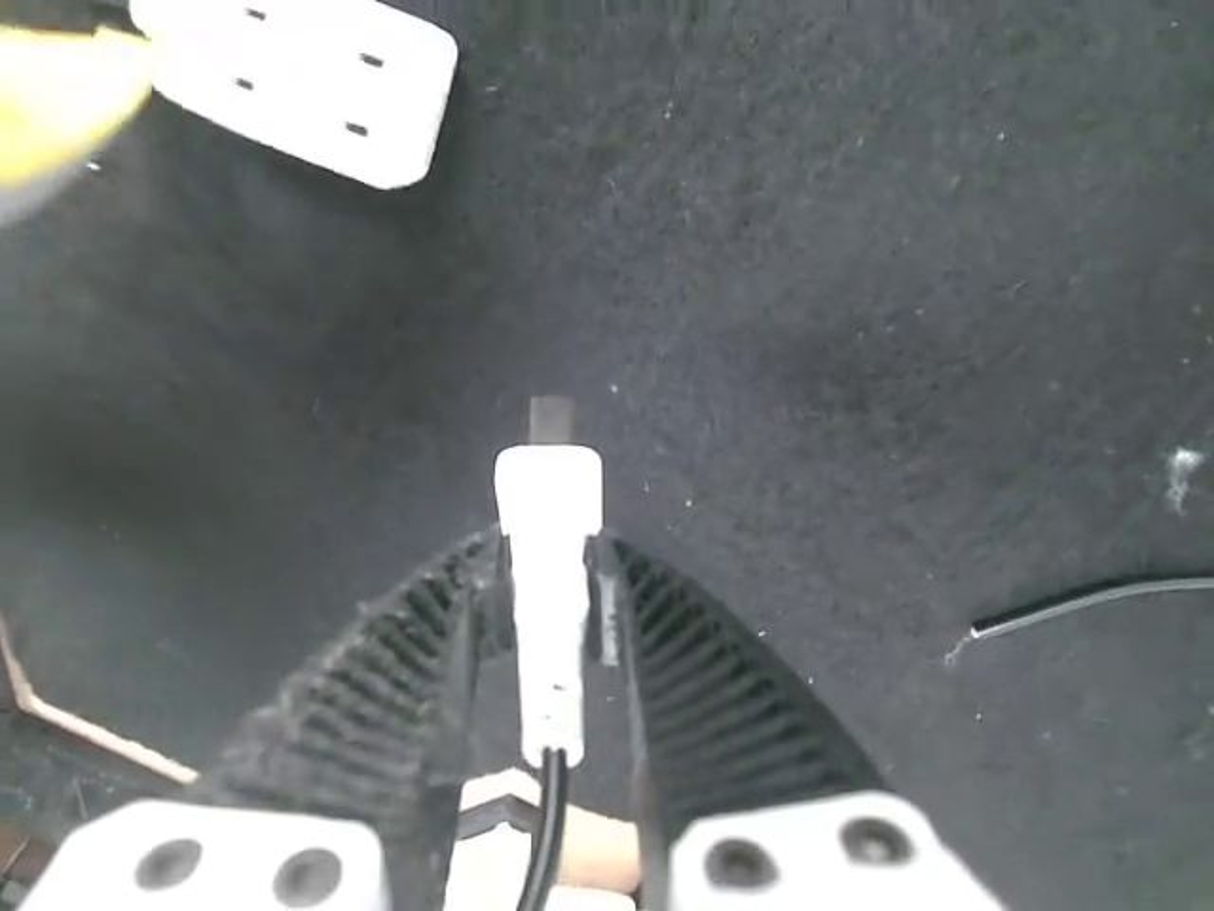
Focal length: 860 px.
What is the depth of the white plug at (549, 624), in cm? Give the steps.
Real span ≈ 4.6 cm
Opposite edges: (549, 445), (549, 746)
Apparent span = 746 − 445 = 301 px
Depth = focal length × real span / apparent span = 860 × 4.6 / 301 = 13.1 cm
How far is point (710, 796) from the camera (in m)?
0.08
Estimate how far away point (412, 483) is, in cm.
20.2
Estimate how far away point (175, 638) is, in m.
0.22
